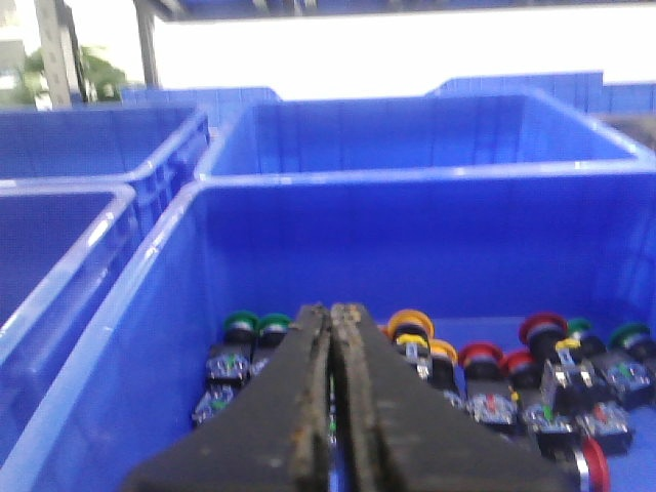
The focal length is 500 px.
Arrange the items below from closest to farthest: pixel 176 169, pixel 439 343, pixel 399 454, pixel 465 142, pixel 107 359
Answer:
pixel 399 454 → pixel 107 359 → pixel 439 343 → pixel 176 169 → pixel 465 142

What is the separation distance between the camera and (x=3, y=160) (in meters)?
0.74

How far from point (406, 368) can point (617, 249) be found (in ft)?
1.49

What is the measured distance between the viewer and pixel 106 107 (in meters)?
0.73

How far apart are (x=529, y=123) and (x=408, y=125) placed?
6.44 inches

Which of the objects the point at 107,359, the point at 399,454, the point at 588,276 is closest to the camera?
the point at 399,454

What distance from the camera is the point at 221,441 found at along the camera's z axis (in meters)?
0.06

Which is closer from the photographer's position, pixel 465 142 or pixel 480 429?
pixel 480 429

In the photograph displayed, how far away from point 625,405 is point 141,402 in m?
0.35

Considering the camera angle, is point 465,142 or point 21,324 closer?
point 21,324

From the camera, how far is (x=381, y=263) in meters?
0.47

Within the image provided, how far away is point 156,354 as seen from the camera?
32.4cm

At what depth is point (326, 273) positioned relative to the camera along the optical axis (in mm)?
477

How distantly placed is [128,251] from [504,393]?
321mm

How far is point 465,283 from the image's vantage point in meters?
0.48

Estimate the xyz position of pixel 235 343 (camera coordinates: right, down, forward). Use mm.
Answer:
(-82, 104, 445)

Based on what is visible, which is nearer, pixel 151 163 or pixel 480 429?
pixel 480 429

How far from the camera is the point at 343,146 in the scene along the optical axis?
730 mm

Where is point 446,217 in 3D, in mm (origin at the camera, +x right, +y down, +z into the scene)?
(105, -7, 452)

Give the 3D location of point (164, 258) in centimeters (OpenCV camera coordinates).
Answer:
(-11.3, 2.3, 34.7)

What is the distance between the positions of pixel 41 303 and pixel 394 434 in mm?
288

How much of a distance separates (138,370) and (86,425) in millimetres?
61

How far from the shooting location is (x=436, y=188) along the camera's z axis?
439 mm
